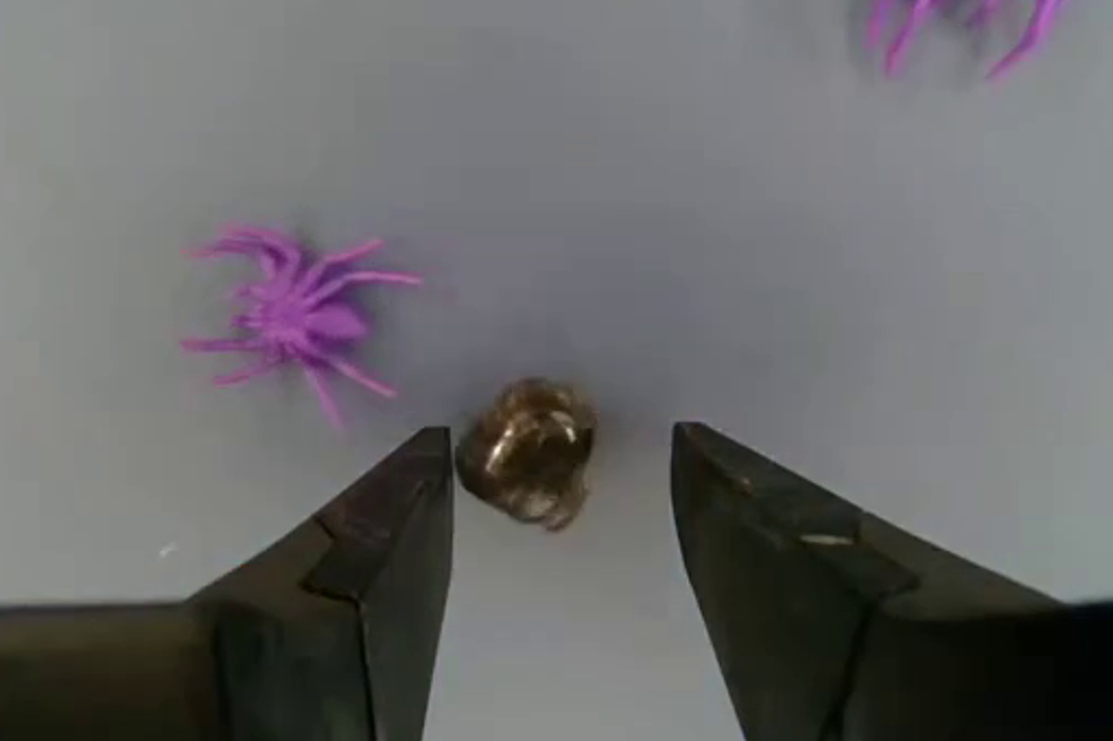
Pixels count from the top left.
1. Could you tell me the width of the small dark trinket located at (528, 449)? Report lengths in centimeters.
1.8 cm.
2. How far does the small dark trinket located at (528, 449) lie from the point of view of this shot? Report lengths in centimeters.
10.3 cm.
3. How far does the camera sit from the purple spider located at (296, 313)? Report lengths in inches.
4.0 in.
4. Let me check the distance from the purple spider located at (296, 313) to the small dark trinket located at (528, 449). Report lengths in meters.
0.039 m.
